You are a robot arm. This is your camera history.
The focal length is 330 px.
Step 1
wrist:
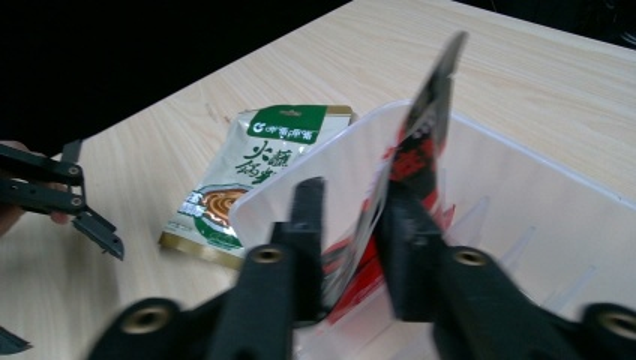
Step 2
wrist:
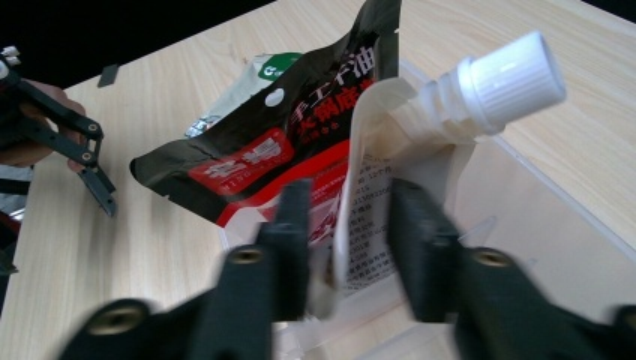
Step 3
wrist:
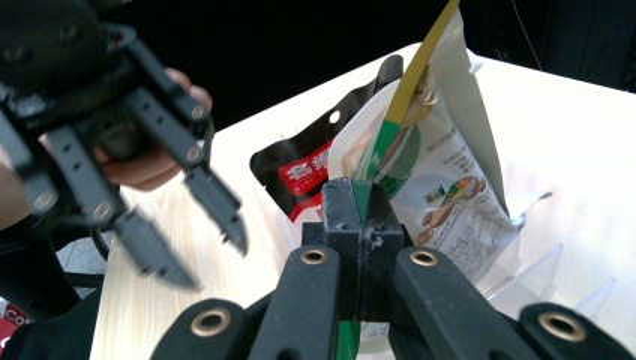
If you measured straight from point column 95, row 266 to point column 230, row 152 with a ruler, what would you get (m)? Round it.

About 1.22 metres

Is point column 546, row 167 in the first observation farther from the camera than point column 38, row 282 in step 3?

No

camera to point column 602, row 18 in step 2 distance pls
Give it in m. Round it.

About 0.31 metres

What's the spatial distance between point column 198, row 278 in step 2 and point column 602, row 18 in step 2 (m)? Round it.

About 0.44 metres

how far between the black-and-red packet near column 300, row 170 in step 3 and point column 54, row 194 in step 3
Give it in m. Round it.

About 0.12 metres

